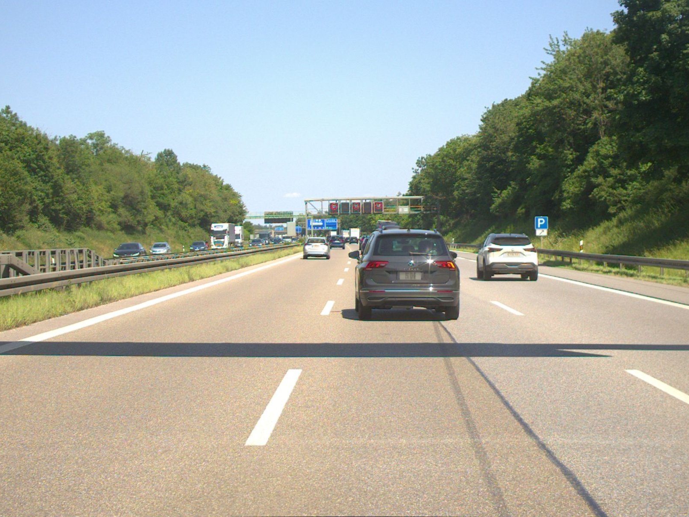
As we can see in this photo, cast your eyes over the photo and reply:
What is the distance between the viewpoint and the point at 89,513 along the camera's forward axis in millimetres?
8086

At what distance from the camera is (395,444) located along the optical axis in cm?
1081

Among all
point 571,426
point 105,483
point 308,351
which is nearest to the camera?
point 105,483

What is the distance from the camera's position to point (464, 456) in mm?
10146

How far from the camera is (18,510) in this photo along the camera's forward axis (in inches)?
322

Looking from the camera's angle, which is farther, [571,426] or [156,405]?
[156,405]

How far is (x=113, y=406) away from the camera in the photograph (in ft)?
43.0

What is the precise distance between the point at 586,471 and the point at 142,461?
2.97 meters

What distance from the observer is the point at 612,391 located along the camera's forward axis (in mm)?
14444

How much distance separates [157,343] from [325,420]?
8.82m

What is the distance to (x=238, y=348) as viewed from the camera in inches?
775

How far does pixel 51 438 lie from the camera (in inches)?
435

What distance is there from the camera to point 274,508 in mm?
8198

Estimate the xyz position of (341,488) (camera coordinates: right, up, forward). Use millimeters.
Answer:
(-17, -1371, 8868)

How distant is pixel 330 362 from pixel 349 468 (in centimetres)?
774

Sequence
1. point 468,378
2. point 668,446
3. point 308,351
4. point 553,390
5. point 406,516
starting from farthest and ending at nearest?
point 308,351 → point 468,378 → point 553,390 → point 668,446 → point 406,516

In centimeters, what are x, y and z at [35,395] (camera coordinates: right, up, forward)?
(-290, -128, 1388)

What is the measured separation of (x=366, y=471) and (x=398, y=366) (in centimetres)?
768

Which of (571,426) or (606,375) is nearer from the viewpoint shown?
(571,426)

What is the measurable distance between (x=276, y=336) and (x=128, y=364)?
5.10 meters

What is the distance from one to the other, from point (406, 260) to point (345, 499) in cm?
1576

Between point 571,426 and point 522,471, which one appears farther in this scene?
point 571,426

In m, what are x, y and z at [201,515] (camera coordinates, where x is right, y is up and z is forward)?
(-0.78, -1.40, 8.08)
